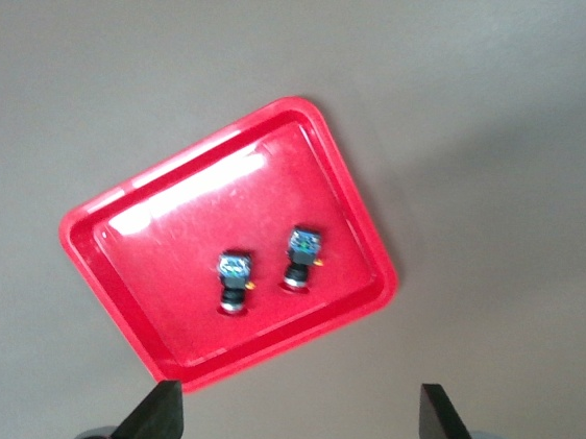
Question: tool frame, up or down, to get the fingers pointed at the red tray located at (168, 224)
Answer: up

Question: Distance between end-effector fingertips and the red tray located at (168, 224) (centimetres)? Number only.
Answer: 38

